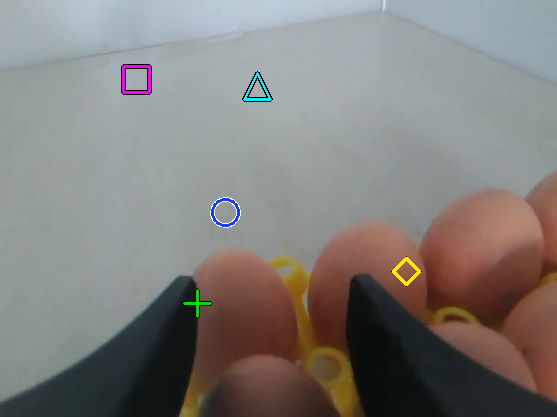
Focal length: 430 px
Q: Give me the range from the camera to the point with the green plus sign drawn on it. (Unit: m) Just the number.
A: 0.12
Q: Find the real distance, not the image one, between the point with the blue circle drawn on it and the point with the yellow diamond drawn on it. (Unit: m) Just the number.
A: 0.15
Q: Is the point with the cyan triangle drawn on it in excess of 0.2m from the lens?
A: Yes
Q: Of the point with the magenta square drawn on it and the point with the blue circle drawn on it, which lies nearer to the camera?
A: point with the blue circle drawn on it
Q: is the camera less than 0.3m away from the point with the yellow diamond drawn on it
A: Yes
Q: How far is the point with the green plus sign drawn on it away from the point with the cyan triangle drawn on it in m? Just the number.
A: 0.36
